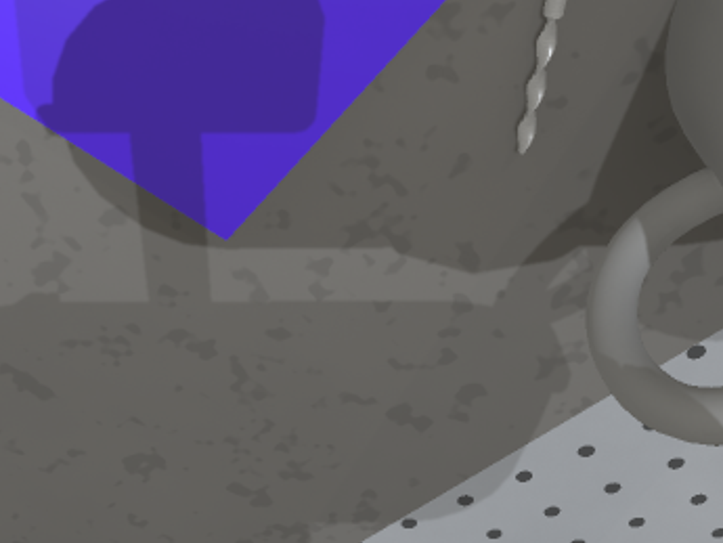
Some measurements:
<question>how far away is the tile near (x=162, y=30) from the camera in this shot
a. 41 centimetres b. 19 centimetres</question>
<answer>b</answer>
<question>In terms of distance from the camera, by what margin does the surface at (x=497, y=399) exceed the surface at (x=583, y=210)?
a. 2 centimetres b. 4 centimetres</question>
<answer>b</answer>
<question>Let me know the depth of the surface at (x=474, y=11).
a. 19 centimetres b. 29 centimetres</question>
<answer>a</answer>
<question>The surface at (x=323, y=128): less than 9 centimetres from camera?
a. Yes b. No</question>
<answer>b</answer>
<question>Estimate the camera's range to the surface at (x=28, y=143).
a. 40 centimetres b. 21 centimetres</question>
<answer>b</answer>
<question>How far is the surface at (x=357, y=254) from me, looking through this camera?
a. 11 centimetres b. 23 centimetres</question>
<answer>b</answer>
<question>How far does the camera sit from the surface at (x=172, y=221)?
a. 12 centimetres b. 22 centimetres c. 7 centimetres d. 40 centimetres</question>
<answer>b</answer>
